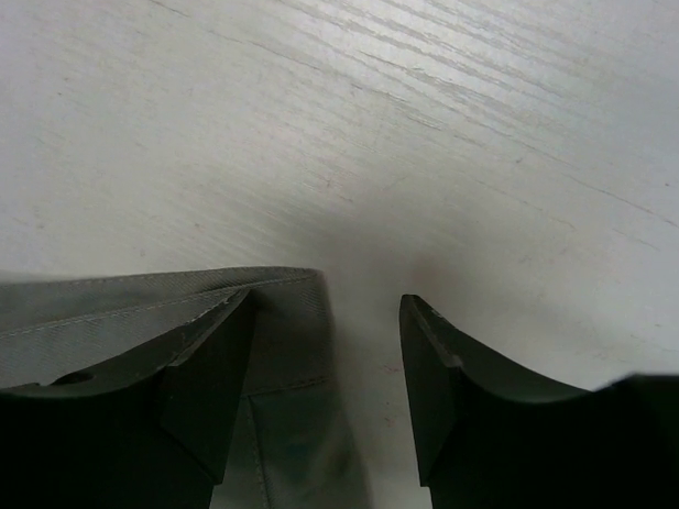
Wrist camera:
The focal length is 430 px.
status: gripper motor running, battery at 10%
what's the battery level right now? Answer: the battery is at 10%.
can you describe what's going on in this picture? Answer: a gripper's two black fingers are held open over a pale, scratched surface with a wood-grain look. a piece of grey-green stitched fabric lies at the lower left, with its corner between the fingers. the rest of the surface looks empty.
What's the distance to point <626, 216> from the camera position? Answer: 13.5 cm.
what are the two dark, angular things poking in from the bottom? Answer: the gripper's fingers
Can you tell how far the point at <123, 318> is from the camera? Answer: 16.4 cm.
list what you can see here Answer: there's a piece of stitched grey-green fabric, a pale worn surface and two black gripper fingers.
